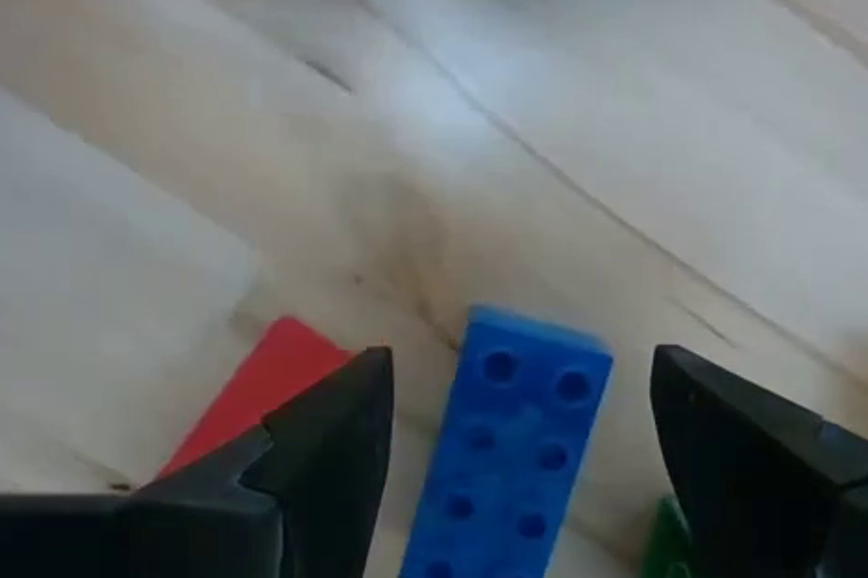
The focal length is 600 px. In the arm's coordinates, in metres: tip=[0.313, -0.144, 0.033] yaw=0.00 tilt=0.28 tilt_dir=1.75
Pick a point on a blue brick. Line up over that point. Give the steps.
Blue brick: at (511, 464)
Going straight down, the gripper lands at: (516, 349)
Error right in the picture ≈ -0.001 m
Error up in the picture ≈ -0.026 m
Picture right, in the arm's axes = (cos(yaw), sin(yaw)) = (cos(0.00), sin(0.00)) = (1.000, 0.000)
Picture up, in the arm's axes = (-sin(yaw), cos(yaw)) = (0.000, 1.000)
Move = error right × picture right + error up × picture up = -0.001 × (1.000, 0.000) + (-0.026) × (0.000, 1.000) = (-0.001, -0.026) m
New position = tip + move = (0.313, -0.144) + (-0.001, -0.026) = (0.312, -0.170) m
Length of the move = √((-0.001)² + (-0.026)²) = 0.026 m
Lined up already (within 0.02 m)? 0.026 ≥ 0.02, so no
